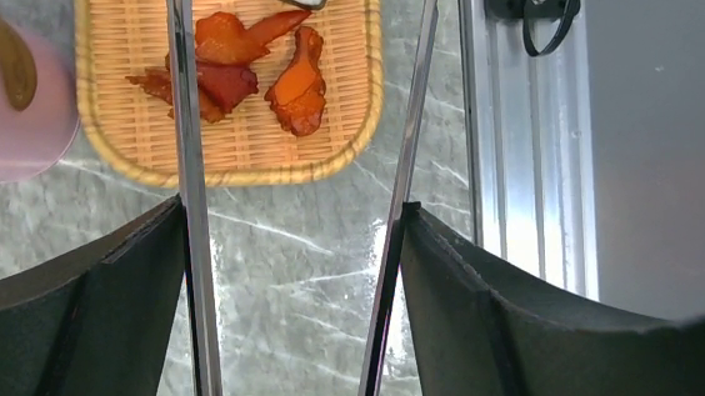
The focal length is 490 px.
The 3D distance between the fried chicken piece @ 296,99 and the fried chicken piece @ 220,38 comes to 6.6 centimeters.
